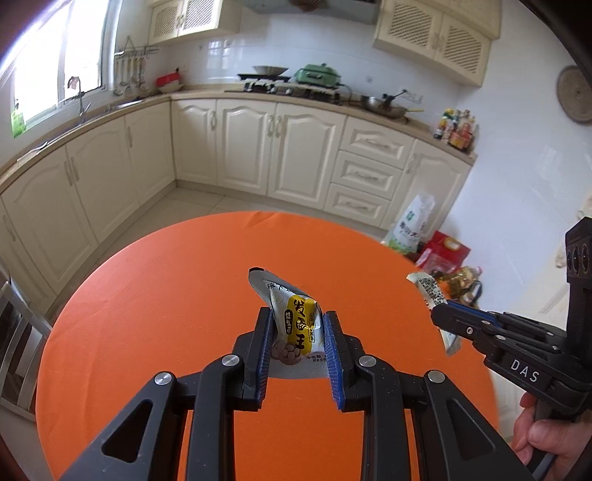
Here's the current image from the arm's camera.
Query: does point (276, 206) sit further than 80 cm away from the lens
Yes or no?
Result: yes
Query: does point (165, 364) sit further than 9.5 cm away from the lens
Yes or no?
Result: yes
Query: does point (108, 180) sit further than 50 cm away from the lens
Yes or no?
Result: yes
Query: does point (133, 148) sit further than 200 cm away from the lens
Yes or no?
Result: no
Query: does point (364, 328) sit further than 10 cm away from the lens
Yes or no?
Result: yes
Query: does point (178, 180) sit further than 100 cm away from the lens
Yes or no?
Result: yes
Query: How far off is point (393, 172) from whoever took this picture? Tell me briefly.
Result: From the lens, point (393, 172) is about 122.1 cm away.
